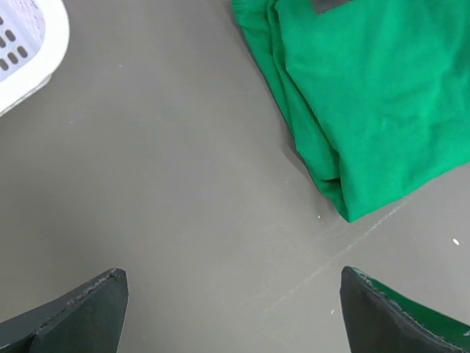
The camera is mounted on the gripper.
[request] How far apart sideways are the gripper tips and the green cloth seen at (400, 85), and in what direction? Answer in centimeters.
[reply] right 14.7
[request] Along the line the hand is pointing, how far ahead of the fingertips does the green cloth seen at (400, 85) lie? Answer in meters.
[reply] 0.238
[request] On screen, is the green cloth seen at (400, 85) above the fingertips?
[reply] yes
